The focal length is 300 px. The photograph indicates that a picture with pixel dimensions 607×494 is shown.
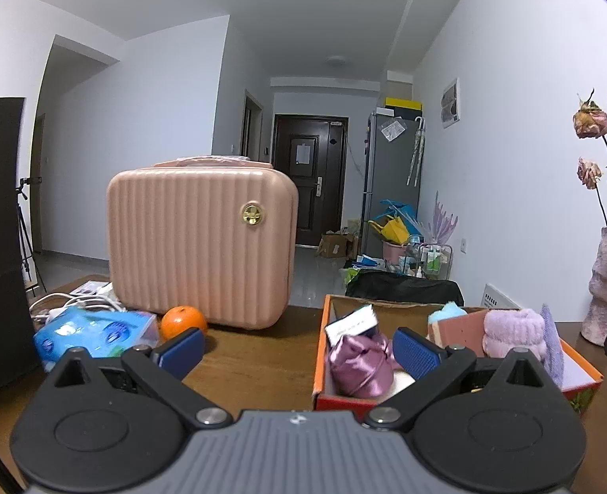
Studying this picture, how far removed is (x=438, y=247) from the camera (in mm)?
1905

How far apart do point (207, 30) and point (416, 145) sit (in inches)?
95.02

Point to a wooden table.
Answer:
(254, 360)

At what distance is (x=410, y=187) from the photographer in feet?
9.233

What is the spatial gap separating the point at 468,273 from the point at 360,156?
10.845ft

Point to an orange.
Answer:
(182,323)

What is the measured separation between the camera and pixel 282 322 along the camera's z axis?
1.549 ft

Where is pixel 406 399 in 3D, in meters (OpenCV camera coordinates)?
(0.027, 0.039, 0.065)

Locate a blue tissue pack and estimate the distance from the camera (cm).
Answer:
(97, 335), 25.8 cm

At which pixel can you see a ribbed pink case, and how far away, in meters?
(200, 246), 0.393 meters

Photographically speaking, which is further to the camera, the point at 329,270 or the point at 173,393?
the point at 329,270

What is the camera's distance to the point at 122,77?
7.896ft

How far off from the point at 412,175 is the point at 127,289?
2.856 m

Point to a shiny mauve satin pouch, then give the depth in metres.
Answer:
(358, 366), 0.252 metres

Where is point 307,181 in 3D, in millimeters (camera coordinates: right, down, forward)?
(58, -1048, 4641)

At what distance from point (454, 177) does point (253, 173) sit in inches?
77.06

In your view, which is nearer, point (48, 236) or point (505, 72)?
point (505, 72)

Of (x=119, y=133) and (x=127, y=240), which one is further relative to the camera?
(x=119, y=133)

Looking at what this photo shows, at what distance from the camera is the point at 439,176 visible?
2.207m

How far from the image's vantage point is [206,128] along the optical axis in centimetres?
245.9

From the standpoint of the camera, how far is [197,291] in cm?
40.8

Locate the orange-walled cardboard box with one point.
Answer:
(320, 348)

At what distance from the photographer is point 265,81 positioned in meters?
3.866
